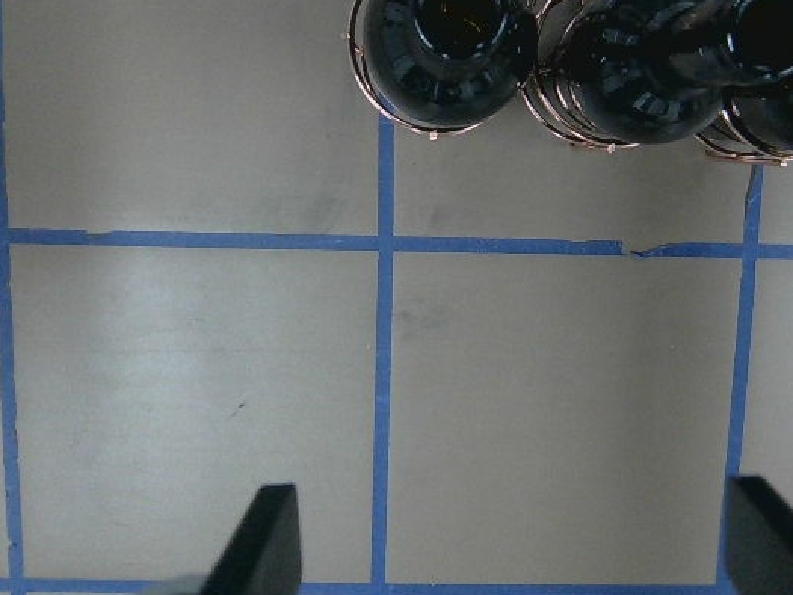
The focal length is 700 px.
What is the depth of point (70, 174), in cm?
44.0
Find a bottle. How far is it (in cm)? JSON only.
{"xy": [449, 21], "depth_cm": 18.8}
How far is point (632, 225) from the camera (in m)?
0.452
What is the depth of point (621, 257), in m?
0.455
